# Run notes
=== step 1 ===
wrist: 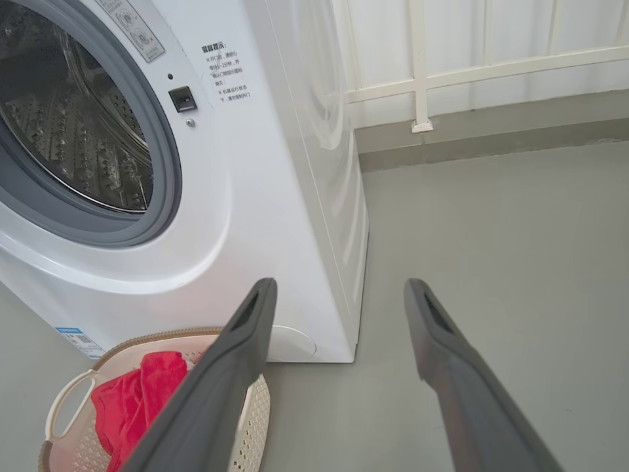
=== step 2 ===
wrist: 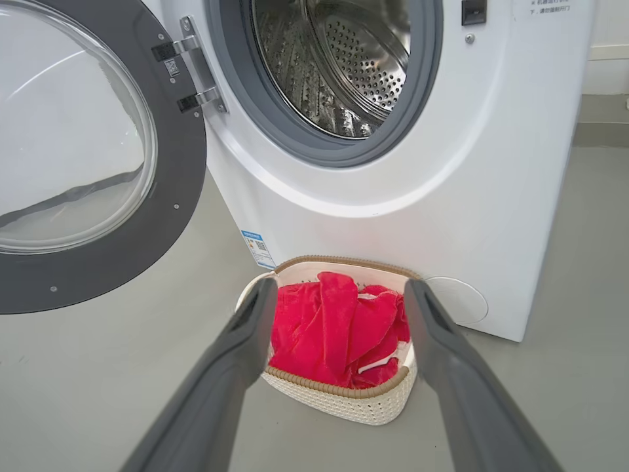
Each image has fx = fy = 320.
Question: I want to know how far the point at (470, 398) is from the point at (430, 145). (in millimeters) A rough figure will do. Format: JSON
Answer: {"value_mm": 382}

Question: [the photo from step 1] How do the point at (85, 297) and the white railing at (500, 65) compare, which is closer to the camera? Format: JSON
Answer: {"value": "point at (85, 297)"}

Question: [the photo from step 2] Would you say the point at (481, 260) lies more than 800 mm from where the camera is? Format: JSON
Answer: {"value": false}

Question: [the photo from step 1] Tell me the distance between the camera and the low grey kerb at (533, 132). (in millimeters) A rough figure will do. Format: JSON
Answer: {"value_mm": 992}

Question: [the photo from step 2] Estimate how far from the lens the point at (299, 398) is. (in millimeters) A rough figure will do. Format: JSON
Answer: {"value_mm": 482}

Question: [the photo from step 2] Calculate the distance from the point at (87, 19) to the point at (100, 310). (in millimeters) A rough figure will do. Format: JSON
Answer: {"value_mm": 761}

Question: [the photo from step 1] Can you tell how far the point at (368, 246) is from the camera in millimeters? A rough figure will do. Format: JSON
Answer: {"value_mm": 828}

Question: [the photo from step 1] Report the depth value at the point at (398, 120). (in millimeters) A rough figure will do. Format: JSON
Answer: {"value_mm": 1256}

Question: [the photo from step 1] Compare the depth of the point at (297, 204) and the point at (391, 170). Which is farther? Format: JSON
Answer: {"value": "point at (391, 170)"}

